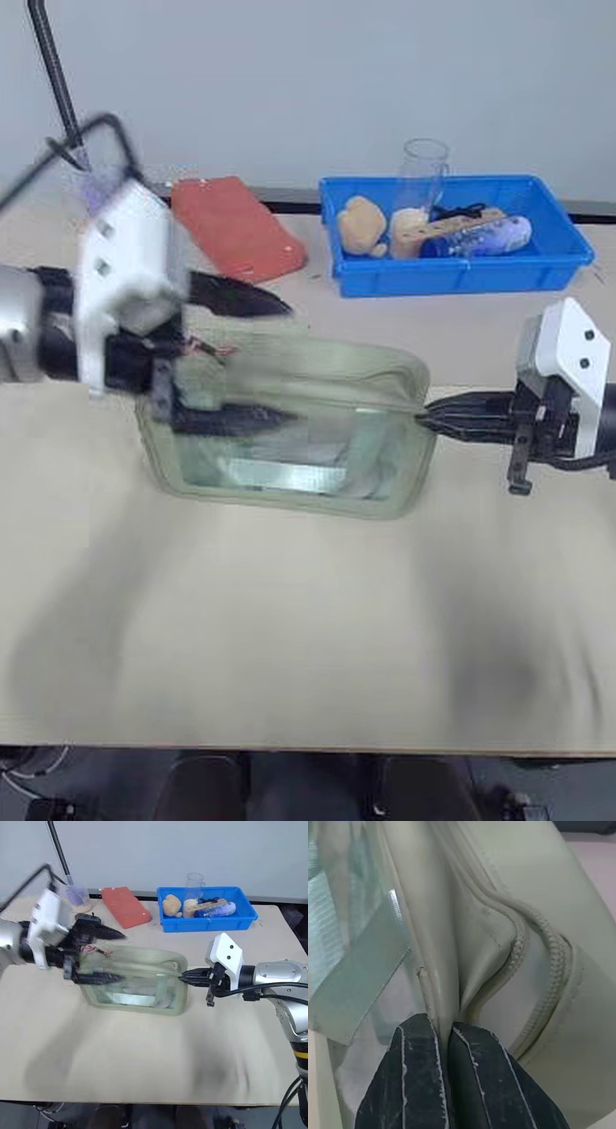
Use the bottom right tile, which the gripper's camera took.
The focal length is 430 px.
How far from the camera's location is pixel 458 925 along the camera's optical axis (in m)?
0.11

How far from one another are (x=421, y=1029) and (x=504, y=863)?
0.07 m

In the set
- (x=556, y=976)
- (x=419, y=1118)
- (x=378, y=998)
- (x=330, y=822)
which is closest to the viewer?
(x=419, y=1118)

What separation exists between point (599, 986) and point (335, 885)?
132mm

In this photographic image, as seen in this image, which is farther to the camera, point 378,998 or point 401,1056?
point 378,998

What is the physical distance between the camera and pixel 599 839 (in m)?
0.52

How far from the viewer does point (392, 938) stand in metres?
0.11

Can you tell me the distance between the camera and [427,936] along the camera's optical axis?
0.333 feet

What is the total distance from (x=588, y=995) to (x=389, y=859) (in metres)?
0.06

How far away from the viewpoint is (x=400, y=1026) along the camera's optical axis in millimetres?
86

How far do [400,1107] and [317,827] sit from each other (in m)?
0.18

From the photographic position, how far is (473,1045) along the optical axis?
0.08 meters

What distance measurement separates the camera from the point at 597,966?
113mm

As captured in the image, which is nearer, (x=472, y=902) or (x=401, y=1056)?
(x=401, y=1056)

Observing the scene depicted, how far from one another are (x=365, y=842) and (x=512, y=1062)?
11.3 centimetres

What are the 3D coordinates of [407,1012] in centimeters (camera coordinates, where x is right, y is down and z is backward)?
(-1.5, 1.0, -11.3)

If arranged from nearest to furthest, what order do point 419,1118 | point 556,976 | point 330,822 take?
point 419,1118 → point 556,976 → point 330,822

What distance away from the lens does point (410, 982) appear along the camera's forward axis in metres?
0.11

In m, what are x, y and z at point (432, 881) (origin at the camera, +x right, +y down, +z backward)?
(-0.008, -0.024, -0.110)

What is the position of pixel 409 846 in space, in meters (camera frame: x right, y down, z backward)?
(-0.014, -0.035, -0.116)

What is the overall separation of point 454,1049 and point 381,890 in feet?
0.19

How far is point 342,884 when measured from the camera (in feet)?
0.61

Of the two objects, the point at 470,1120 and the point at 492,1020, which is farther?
the point at 492,1020
